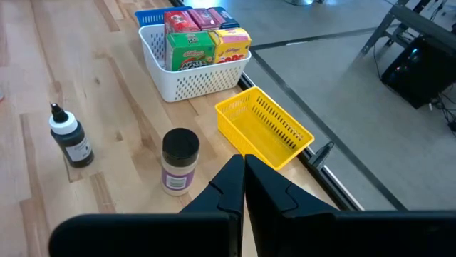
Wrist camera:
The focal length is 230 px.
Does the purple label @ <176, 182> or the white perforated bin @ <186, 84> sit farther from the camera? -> The white perforated bin is deeper.
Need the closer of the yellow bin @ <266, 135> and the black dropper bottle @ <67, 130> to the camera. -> Should be the black dropper bottle.
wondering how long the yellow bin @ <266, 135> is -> I'd guess 16.1 cm.
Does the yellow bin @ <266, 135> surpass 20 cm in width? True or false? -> False.
